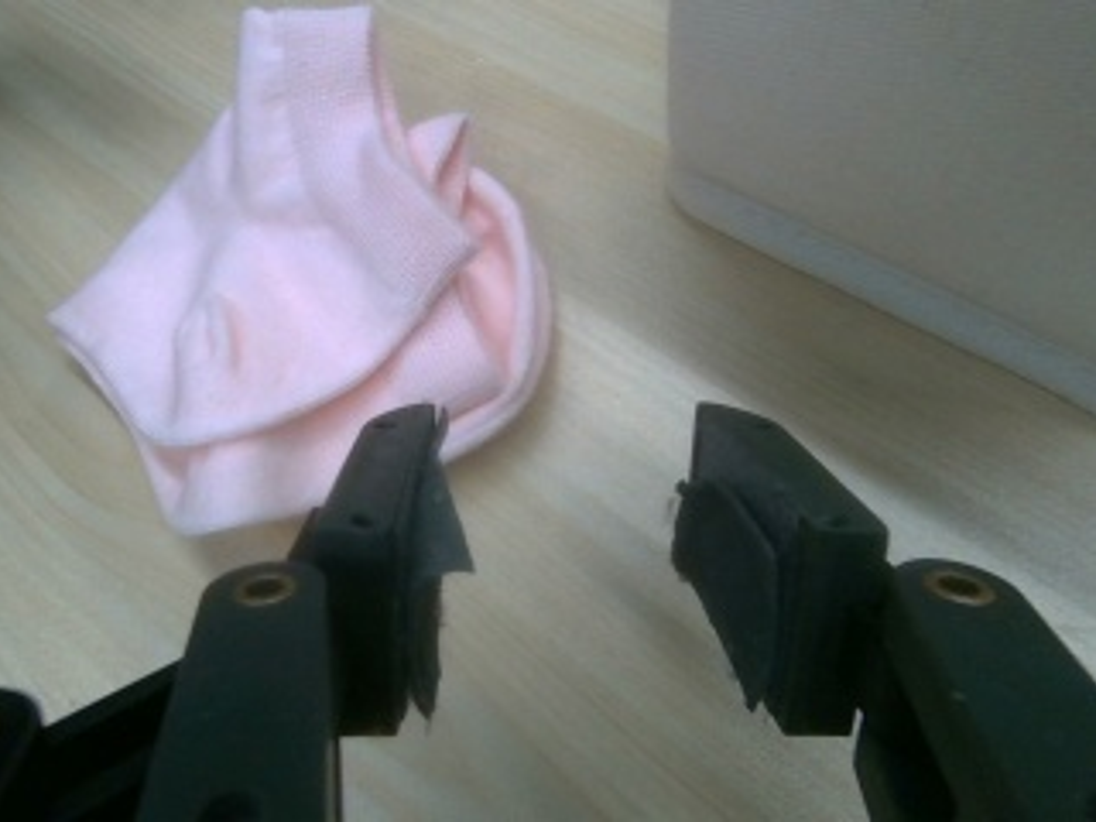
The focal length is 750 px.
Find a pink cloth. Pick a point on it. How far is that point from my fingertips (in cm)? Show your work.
Where the fingertips would meet: pixel (554, 454), depth ≈ 11.2 cm
Pink cloth: pixel (316, 296), depth ≈ 14.4 cm
Ahead = object depth - fingertip depth = 14.4 - 11.2 = 3.2 cm
Right of the fingertips ≈ -4.3 cm
Down from the fingertips ≈ -2.9 cm
Total distance = √(ahead² + right² + down²) = √(3.2² + (-4.3)² + (-2.9)²) = 6.1 cm
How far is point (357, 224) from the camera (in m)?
0.143
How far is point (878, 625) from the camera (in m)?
0.067
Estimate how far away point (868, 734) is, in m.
0.068
